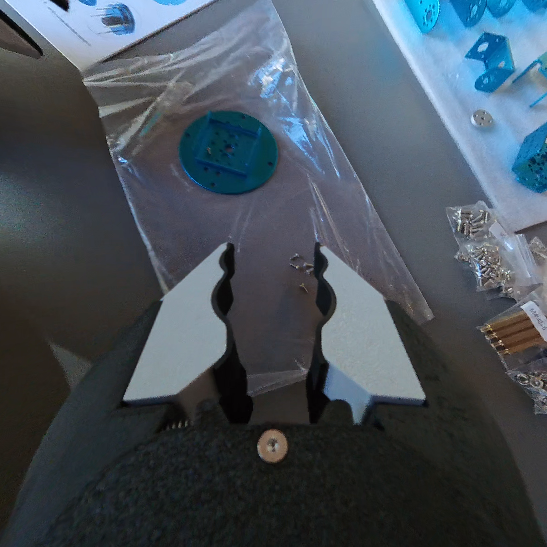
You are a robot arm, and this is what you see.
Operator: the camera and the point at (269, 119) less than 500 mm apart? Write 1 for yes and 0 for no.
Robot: 1
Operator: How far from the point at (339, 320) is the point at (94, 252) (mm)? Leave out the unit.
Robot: 178
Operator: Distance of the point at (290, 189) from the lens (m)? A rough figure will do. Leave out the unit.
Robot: 0.21
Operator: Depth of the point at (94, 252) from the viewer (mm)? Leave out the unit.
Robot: 178
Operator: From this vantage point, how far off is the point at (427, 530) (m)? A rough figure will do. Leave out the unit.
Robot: 0.04
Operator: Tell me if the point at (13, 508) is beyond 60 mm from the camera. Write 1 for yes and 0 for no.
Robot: 1
